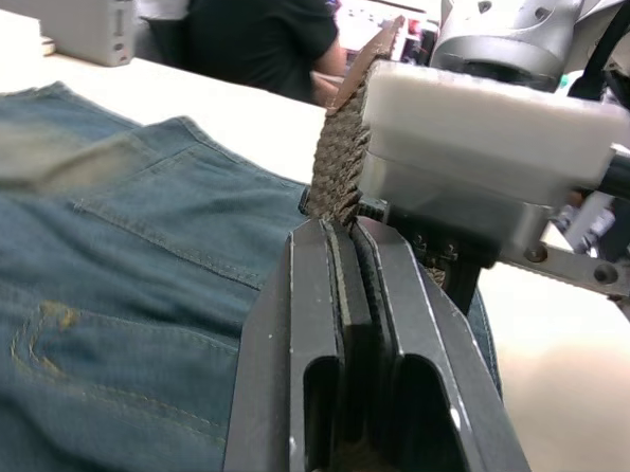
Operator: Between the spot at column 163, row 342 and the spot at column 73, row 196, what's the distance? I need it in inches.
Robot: Around 6.6 in.
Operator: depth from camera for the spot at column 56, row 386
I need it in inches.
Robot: About 6.5 in from the camera.
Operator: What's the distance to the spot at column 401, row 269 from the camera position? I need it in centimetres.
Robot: The depth is 7.0 cm.
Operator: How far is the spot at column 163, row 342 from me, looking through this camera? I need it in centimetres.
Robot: About 19.3 cm from the camera.
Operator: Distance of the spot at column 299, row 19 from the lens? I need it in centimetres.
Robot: 90.7 cm, roughly.
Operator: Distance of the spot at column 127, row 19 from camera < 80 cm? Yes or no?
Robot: Yes
